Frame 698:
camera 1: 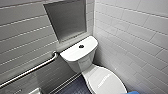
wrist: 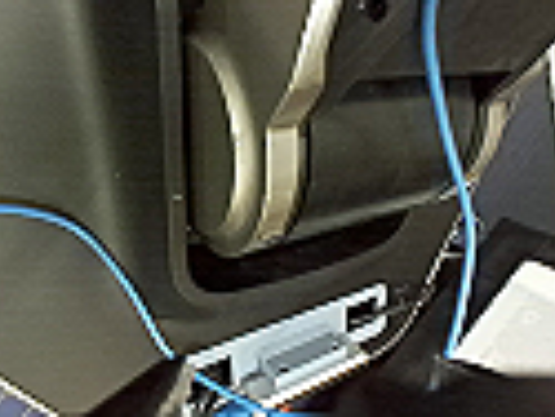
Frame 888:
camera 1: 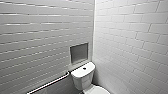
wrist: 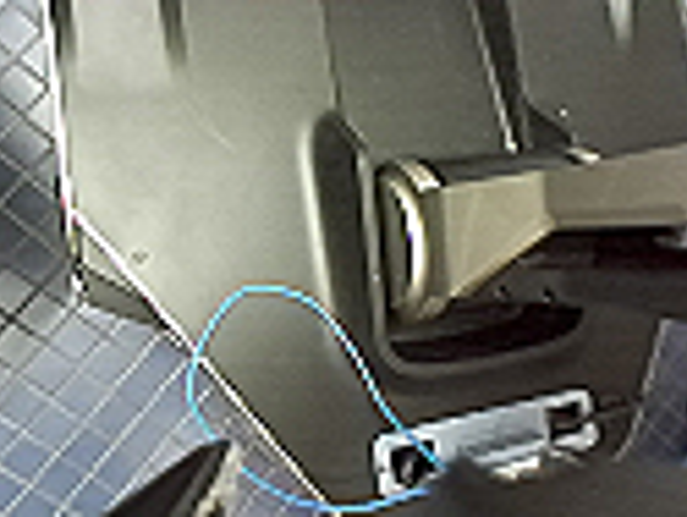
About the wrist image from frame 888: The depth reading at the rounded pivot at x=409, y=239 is 0.352 m.
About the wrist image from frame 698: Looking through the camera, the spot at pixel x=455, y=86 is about 0.220 m away.
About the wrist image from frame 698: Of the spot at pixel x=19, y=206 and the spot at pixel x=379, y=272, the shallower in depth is the spot at pixel x=19, y=206.
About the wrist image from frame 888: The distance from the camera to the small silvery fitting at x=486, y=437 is 0.438 m.
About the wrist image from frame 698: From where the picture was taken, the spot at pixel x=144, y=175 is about 0.207 m away.
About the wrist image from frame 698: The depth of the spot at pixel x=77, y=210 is 0.206 m.
